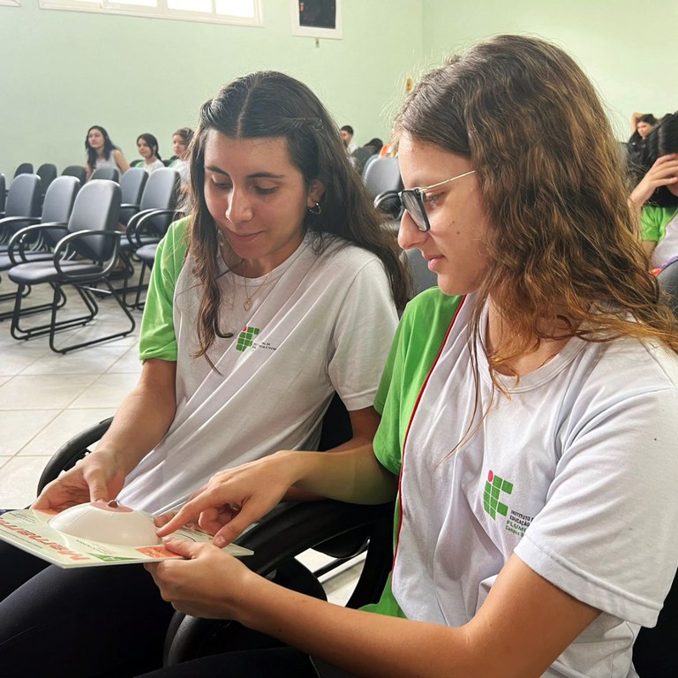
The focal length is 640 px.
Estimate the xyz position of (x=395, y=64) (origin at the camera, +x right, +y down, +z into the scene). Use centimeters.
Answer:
(99, -480, 1121)

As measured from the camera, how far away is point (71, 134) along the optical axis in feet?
28.5

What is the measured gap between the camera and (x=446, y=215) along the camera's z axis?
2.47ft

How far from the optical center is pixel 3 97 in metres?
8.20

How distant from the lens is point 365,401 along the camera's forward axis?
1130 mm

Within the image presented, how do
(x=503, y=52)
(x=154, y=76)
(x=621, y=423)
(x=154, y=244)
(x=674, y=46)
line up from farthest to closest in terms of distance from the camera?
1. (x=154, y=76)
2. (x=674, y=46)
3. (x=154, y=244)
4. (x=503, y=52)
5. (x=621, y=423)

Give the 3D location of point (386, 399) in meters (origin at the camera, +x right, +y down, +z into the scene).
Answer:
(0.08, 0.10, 1.04)

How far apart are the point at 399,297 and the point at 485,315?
0.37 m

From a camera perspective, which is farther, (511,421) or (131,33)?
(131,33)

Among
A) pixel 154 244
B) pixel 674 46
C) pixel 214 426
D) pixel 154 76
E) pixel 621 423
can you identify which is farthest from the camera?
pixel 154 76

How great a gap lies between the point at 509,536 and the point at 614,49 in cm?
921

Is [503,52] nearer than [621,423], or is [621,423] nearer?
[621,423]

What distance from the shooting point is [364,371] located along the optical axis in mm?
1133

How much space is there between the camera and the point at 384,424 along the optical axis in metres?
1.00

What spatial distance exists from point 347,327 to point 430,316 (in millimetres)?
230

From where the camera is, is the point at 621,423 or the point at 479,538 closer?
the point at 621,423

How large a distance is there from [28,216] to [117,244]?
165 centimetres

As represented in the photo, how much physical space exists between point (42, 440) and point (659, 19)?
27.1 ft

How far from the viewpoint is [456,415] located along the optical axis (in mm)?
840

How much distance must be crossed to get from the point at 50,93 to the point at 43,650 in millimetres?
9020

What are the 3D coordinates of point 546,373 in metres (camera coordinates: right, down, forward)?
(0.23, 0.04, 0.72)

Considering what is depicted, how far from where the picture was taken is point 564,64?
28.2 inches

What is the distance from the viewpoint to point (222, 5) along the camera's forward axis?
9.43 metres
